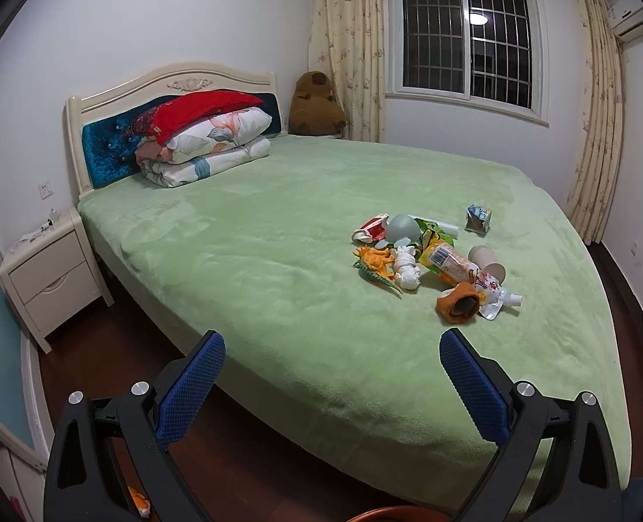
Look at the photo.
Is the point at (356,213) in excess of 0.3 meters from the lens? Yes.
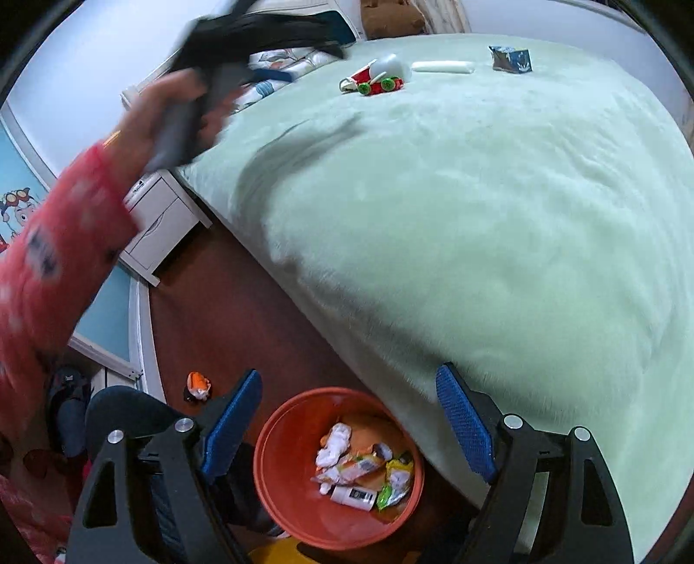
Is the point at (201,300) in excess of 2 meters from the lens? No.
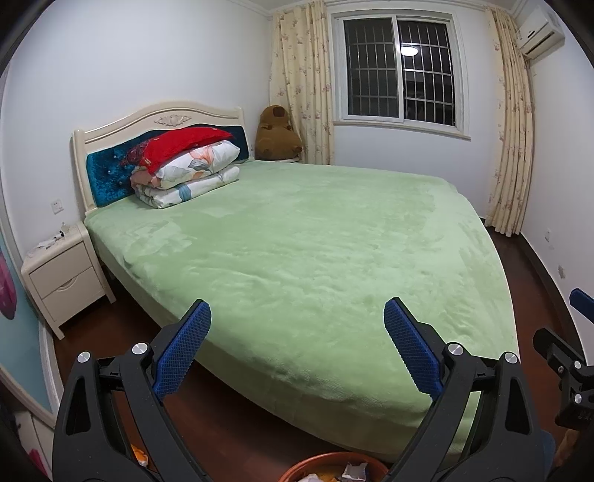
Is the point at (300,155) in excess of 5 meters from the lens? No.
